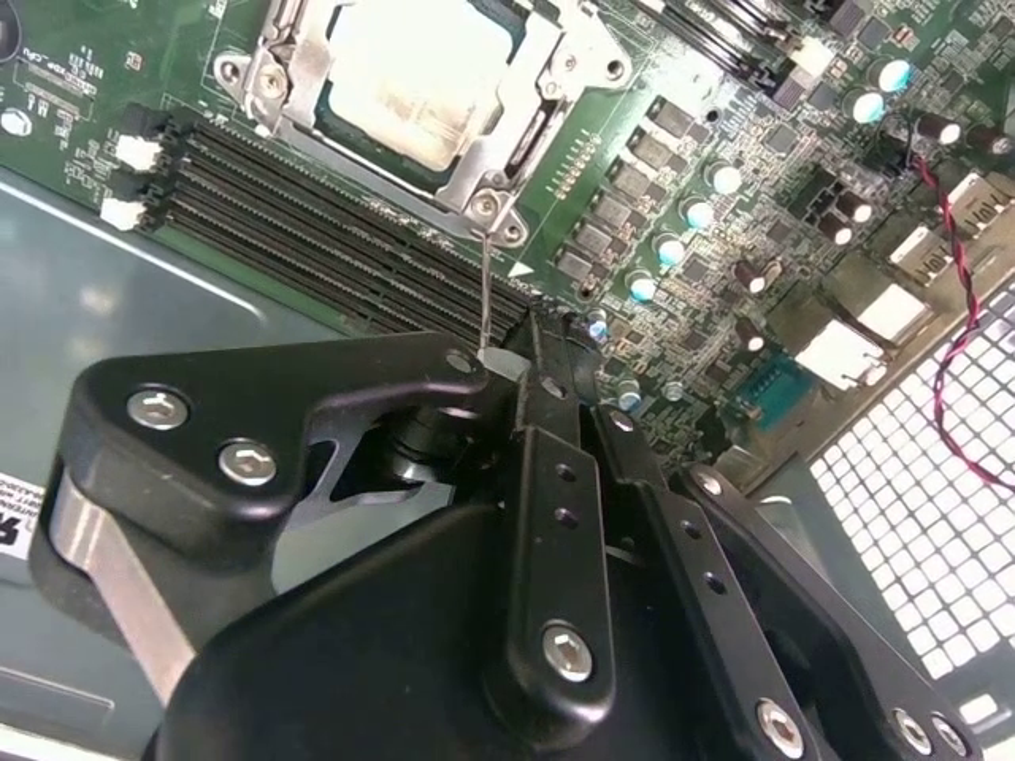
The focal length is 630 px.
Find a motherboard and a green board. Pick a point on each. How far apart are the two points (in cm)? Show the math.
Motherboard: at (689, 173), depth ≈ 19.1 cm
Green board: at (97, 56), depth ≈ 17.7 cm
Offset in the image plane ≈ 17.5 cm
Depth offset = 19.1 - 17.7 = 1.4 cm
Distance = √(offset in the image plane² + depth offset²) = √(17.5² + 1.4²) = 17.6 cm
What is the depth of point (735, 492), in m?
0.12
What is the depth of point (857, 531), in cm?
17.7
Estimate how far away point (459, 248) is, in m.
0.20
